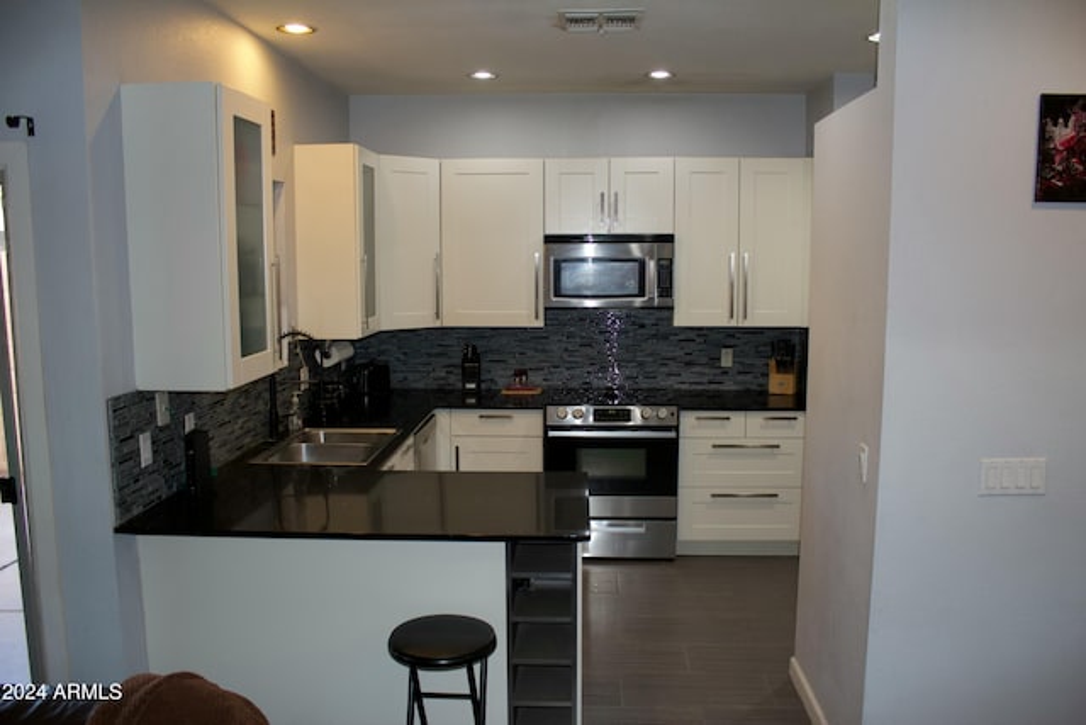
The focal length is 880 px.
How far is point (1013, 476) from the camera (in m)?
2.619
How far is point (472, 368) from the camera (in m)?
5.402
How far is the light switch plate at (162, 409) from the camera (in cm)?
303.7
